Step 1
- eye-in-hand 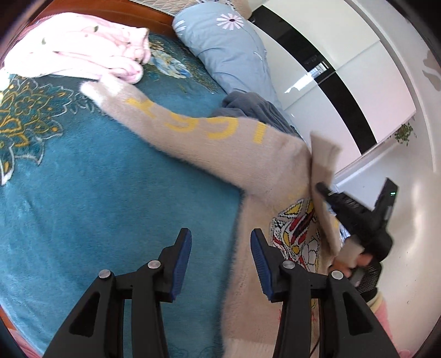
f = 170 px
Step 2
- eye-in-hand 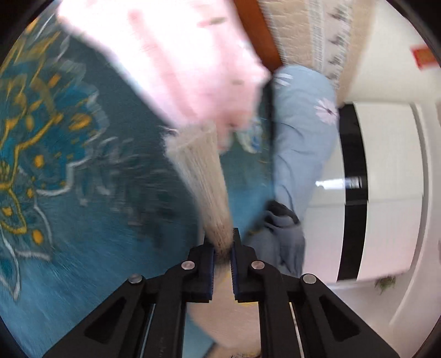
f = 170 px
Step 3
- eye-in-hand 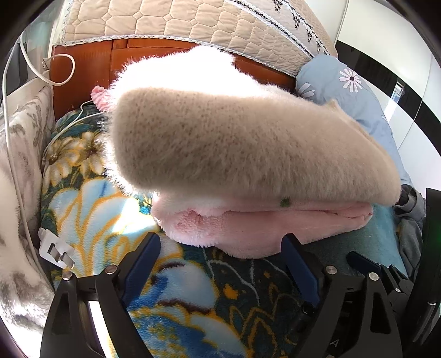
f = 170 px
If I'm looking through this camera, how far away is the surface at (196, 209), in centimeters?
9.1 centimetres from the camera.

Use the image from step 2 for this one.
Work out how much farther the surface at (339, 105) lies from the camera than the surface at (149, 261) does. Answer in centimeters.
My estimate is 101.7 centimetres.

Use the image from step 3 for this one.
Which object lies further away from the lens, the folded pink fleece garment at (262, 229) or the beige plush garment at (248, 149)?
The folded pink fleece garment is deeper.

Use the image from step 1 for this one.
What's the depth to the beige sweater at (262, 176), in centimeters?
It's roughly 25.8 centimetres from the lens.

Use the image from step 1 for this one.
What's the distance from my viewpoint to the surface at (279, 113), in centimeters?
Around 40.6 centimetres.

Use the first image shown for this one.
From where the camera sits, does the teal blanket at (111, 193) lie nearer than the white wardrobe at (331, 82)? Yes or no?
Yes.

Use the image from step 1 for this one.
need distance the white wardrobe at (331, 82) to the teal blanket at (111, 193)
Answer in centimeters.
I'd say 201.0 centimetres.

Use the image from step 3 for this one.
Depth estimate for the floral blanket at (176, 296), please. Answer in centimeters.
It's about 8.5 centimetres away.

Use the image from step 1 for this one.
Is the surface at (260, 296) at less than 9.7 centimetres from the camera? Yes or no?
No.

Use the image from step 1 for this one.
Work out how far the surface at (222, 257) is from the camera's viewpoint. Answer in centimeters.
It's 18.7 centimetres away.

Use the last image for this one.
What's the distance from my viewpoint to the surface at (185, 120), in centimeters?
The camera is 4.7 centimetres from the surface at (185, 120).

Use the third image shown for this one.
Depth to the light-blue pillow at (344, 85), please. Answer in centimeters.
The depth is 47.5 centimetres.

